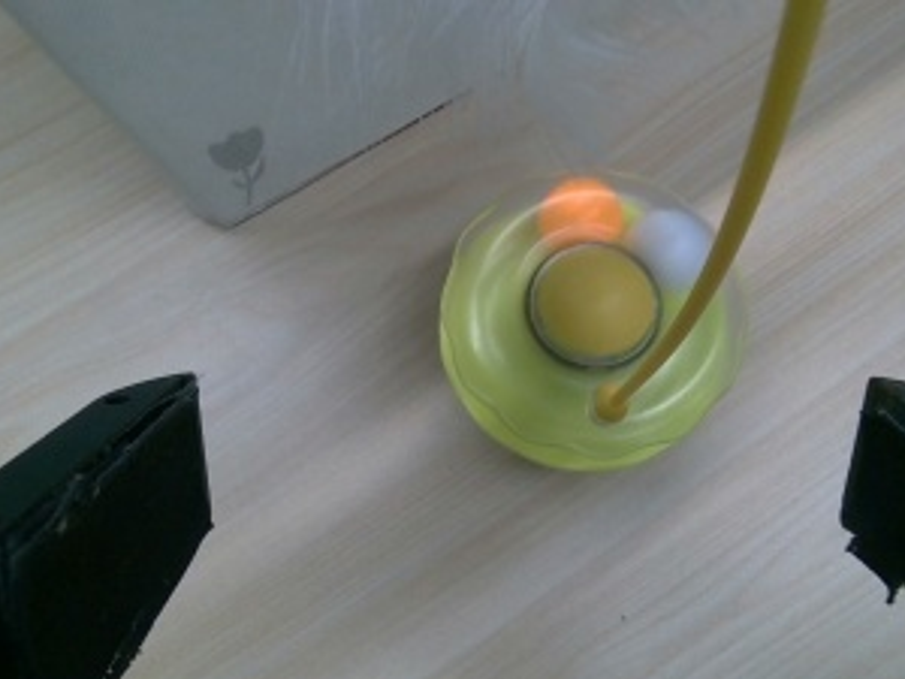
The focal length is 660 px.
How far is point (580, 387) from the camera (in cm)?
18.1
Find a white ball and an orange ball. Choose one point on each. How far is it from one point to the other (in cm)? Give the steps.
White ball: pixel (671, 233), depth ≈ 18.3 cm
Orange ball: pixel (583, 206), depth ≈ 18.5 cm
Gap in the image plane ≈ 2.6 cm
Depth gap = 18.5 - 18.3 = 0.2 cm
Total distance = √(gap in the image plane² + depth gap²) = √(2.6² + 0.2²) = 2.6 cm
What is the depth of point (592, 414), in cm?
18.2
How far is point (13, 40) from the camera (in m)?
0.28
